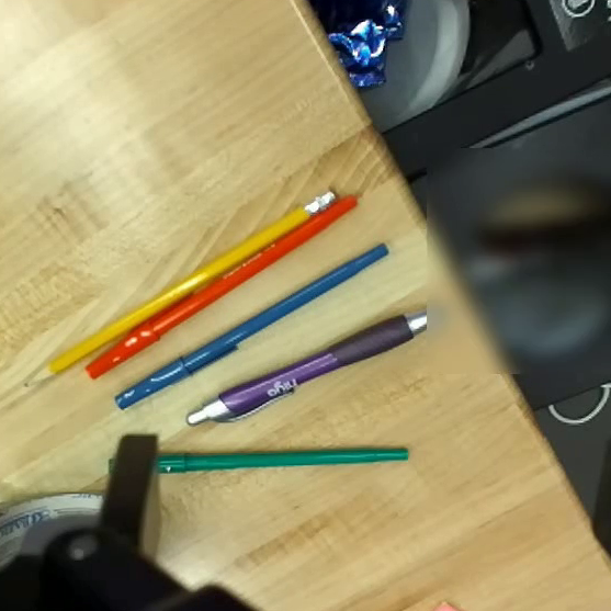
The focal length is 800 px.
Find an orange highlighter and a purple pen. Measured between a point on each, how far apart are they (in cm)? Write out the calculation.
Orange highlighter: at (147, 332), depth ≈ 38.7 cm
Purple pen: at (391, 332), depth ≈ 38.5 cm
Offset in the image plane ≈ 11.7 cm
Depth offset = 38.7 - 38.5 = 0.2 cm
Distance = √(offset in the image plane² + depth offset²) = √(11.7² + 0.2²) = 11.7 cm
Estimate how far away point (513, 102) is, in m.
0.796
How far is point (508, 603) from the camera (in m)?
0.447
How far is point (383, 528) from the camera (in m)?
0.431
